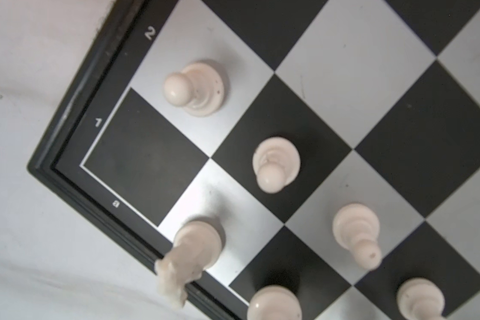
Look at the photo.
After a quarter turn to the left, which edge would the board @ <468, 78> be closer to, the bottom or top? top
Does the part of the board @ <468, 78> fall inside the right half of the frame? yes
